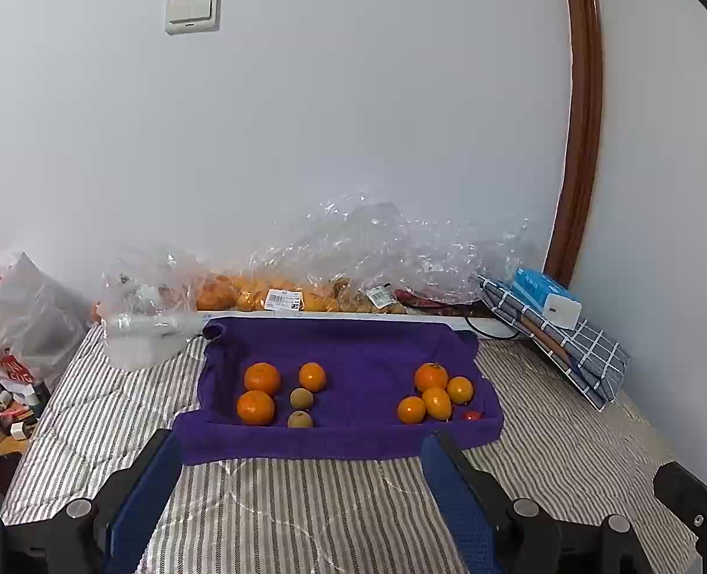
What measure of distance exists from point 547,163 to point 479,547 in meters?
0.837

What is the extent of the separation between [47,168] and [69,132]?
82 millimetres

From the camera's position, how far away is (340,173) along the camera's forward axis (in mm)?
619

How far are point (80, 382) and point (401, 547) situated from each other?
434mm

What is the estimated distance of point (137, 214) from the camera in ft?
1.793

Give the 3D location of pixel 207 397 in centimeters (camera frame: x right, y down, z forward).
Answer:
(-15.1, 11.3, 34.1)

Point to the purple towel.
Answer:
(355, 342)

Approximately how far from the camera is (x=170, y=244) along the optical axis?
0.584 metres

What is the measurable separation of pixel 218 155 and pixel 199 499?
513mm

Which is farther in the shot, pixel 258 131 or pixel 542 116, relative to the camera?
pixel 542 116

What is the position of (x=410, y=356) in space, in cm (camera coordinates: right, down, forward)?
(8.2, 9.6, 50.1)

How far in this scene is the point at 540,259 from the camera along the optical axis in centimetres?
80.3

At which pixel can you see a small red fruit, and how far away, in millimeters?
[471, 416], 391 millimeters

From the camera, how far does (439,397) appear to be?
0.393 metres

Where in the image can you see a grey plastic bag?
[31, 324]

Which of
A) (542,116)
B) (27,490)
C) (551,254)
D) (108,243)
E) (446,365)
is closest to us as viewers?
(27,490)

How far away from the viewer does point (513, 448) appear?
1.229 feet

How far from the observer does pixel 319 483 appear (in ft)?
1.000

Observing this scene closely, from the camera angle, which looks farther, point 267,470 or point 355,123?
point 355,123

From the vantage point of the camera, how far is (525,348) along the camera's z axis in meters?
0.589

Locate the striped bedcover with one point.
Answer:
(297, 563)
